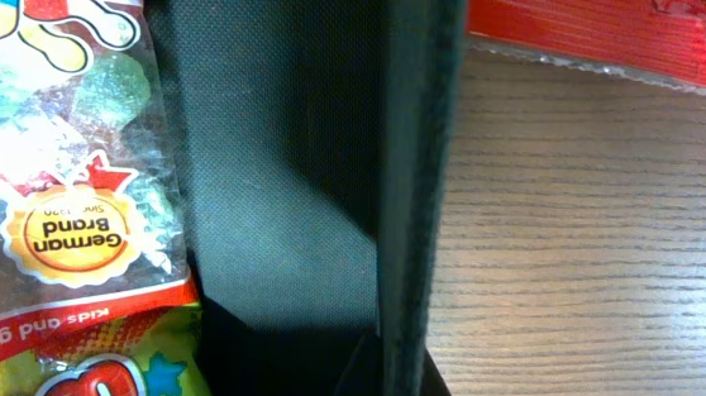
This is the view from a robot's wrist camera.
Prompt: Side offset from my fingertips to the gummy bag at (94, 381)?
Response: That's 2.7 inches left.

